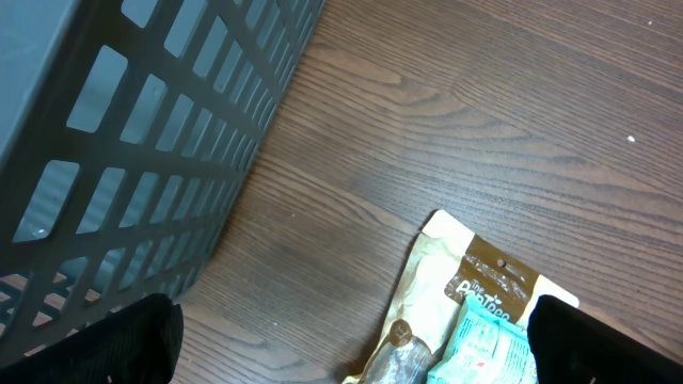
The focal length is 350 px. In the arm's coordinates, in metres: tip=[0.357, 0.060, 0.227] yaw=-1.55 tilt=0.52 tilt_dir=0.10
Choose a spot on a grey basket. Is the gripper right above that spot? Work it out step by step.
Grey basket: at (122, 234)
Where the gripper would land: (353, 243)
Gap right in the picture ≈ -0.106 m
Gap up in the picture ≈ 0.017 m
Picture right, in the arm's axes = (cos(yaw), sin(yaw)) = (cos(-1.55), sin(-1.55)) = (0.021, -1.000)
Picture up, in the arm's axes = (-sin(yaw), cos(yaw)) = (1.000, 0.021)
Move = gap right × picture right + gap up × picture up = -0.106 × (0.021, -1.000) + 0.017 × (1.000, 0.021) = (0.015, 0.106) m
New position = tip + move = (0.357, 0.060) + (0.015, 0.106) = (0.372, 0.166) m
Distance to move = √(0.015² + 0.106²) = 0.107 m
Lined up (within 0.02 m)? 0.107 ≥ 0.02, so no
